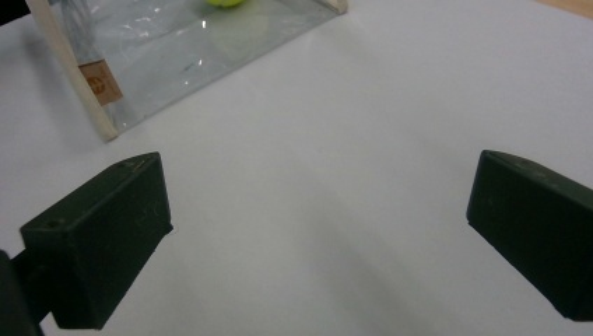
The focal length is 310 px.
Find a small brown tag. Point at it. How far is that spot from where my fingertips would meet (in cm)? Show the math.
Where the fingertips would meet: pixel (320, 185), depth ≈ 11.2 cm
Small brown tag: pixel (95, 70), depth ≈ 21.3 cm
Ahead = object depth - fingertip depth = 21.3 - 11.2 = 10.1 cm
Right of the fingertips ≈ -15.0 cm
Down from the fingertips ≈ -7.5 cm
Distance = sqrt(ahead^2 + right^2 + down^2) = sqrt(10.1^2 + (-15.0)^2 + (-7.5)^2) = 19.6 cm
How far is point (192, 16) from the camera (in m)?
0.332
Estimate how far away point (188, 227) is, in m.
0.192
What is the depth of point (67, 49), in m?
0.191
